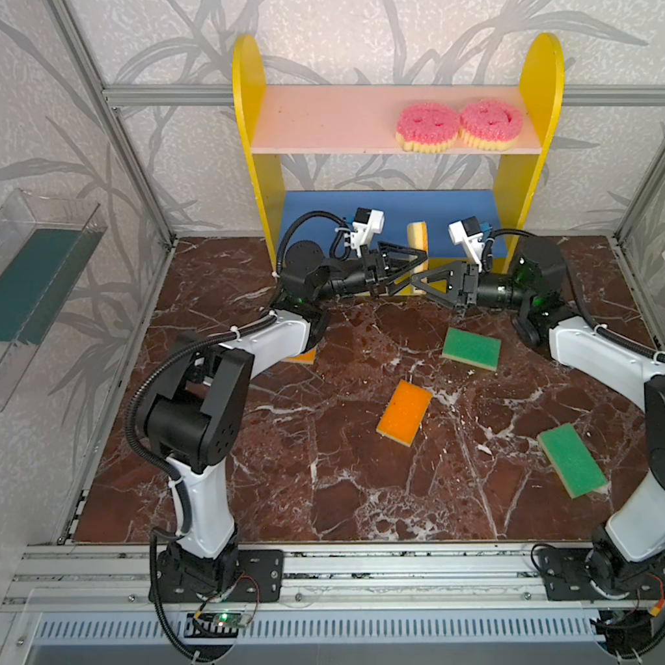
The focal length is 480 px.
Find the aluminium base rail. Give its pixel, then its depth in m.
(416, 578), 0.766 m
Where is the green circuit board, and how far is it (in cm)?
(232, 619), 71.5 cm
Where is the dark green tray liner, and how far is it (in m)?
(40, 278), 0.661 m
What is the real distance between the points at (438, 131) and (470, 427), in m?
0.550
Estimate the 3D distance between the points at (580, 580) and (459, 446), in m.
0.269
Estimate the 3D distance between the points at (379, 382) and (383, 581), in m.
0.342
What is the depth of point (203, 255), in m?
1.202
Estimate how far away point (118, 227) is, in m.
1.071
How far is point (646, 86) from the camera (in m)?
0.970
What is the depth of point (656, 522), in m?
0.565
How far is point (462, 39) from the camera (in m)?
0.907
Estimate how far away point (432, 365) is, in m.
1.003
